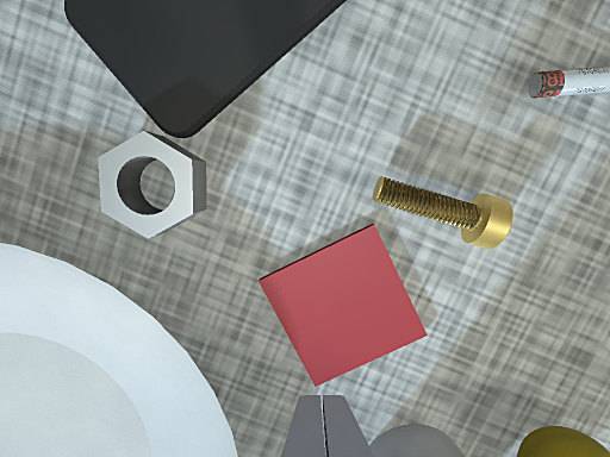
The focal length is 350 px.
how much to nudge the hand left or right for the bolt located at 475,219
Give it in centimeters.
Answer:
6.8 cm to the right
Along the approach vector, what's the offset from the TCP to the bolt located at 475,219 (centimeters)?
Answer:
~3.8 cm
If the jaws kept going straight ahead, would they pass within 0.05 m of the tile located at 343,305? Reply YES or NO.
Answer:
YES
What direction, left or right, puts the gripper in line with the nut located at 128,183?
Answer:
Left
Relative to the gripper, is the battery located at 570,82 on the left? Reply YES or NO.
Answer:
NO
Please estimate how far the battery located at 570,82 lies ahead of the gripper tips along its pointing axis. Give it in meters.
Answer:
~0.043 m
